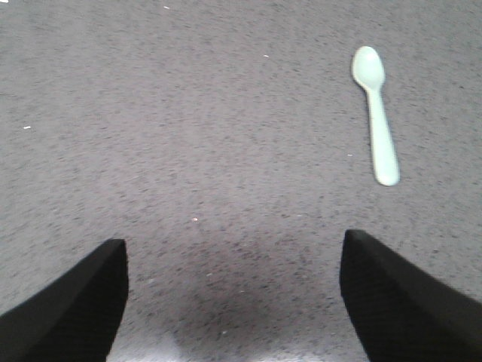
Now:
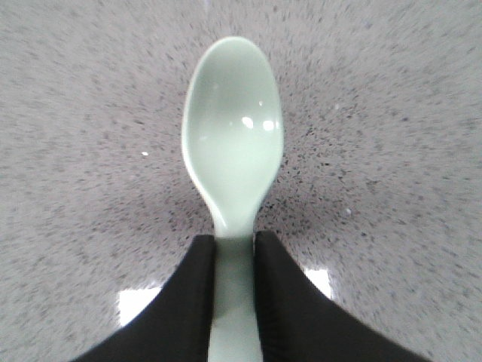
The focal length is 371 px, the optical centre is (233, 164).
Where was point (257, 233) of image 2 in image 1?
on the gripper
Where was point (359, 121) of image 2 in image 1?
[433, 84]
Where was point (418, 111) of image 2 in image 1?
[468, 83]
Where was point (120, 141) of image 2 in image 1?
[279, 79]
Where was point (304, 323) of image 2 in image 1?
on the gripper
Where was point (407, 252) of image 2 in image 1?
[469, 160]
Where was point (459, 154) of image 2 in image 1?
out of view
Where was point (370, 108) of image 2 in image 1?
[439, 78]
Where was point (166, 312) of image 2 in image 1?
on the gripper
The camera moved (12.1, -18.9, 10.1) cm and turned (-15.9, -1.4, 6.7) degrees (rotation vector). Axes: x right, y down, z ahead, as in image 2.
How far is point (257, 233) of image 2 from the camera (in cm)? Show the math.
Match in image 1: it moves with the camera, so can't triangulate
Depth ≈ 11.7 cm
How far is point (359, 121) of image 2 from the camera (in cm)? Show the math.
Match in image 1: (433, 84)
Lens distortion: small
With the camera's turn undone = (433, 84) rotated by (15.9, 1.4, -6.7) degrees = (451, -64)
Parallax in y = -64 − 121 = -185 px
Pixels from centre = -64 − 164 = -228 px
Depth = (focal length × move down − pixels from centre × move ahead) ÷ parallax = (371 × (-18.9) − (-228) × 10.1) ÷ (-185) = (-7011.9 − (-2302.8)) ÷ (-185) = -4709.1 ÷ (-185) = 25.5 cm
